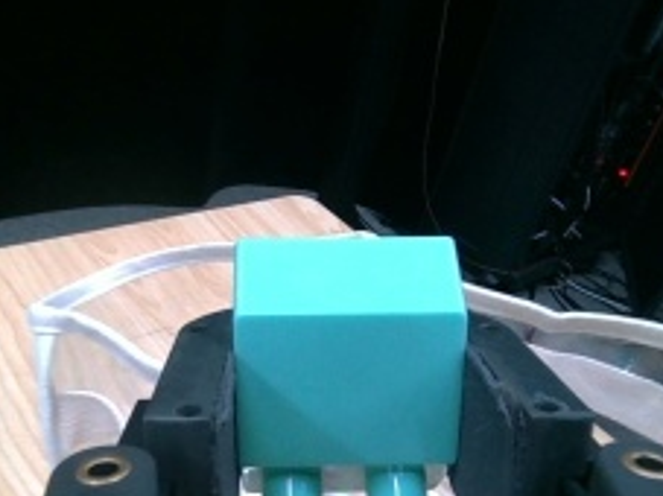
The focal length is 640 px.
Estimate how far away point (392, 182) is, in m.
1.74
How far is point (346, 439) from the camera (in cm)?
9.2
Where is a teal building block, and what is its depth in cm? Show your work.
Position in the image: (346, 304)
Opposite edges: (350, 240), (350, 468)
Span in pixels = 468 - 240 = 228 px
True span ≈ 3.4 cm
Depth = focal length * true span / span in pixels = 640 * 3.4 / 228 = 9.5 cm
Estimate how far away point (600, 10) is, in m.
1.34
